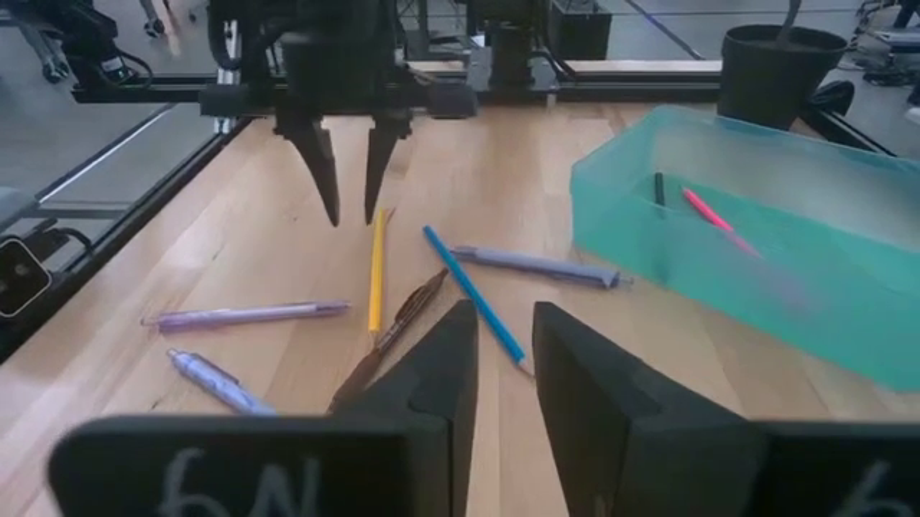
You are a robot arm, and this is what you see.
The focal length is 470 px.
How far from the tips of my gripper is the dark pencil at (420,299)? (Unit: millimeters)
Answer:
It measures 240 millimetres.
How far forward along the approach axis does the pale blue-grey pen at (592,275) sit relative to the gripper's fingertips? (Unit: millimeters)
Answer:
230 millimetres ahead.
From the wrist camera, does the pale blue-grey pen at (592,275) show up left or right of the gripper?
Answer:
The pale blue-grey pen at (592,275)? right.
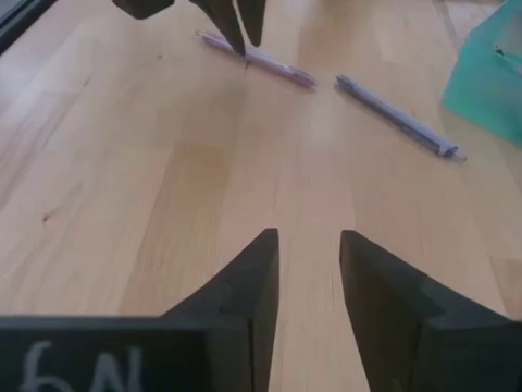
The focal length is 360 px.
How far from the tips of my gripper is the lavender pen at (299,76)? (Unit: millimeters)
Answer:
It measures 281 millimetres.
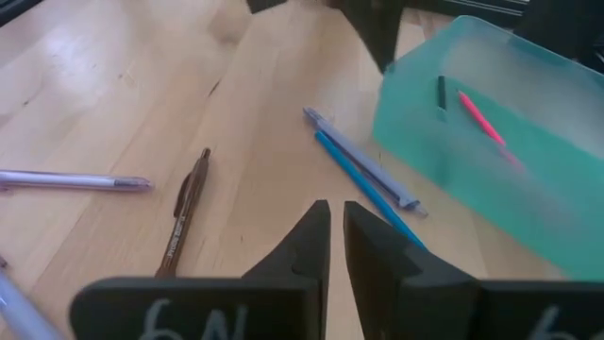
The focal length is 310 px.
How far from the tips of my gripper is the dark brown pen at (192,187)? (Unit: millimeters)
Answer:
It measures 145 millimetres.
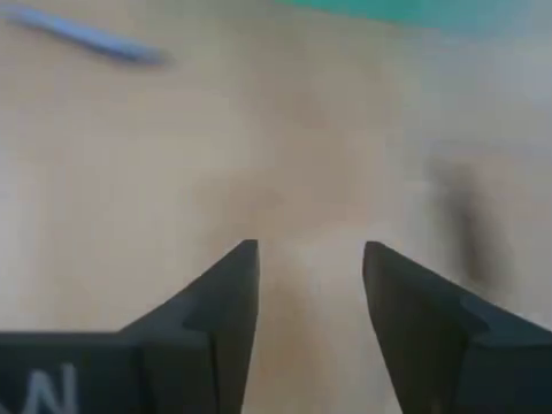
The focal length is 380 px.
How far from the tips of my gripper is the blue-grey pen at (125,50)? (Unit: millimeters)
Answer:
It measures 209 millimetres.
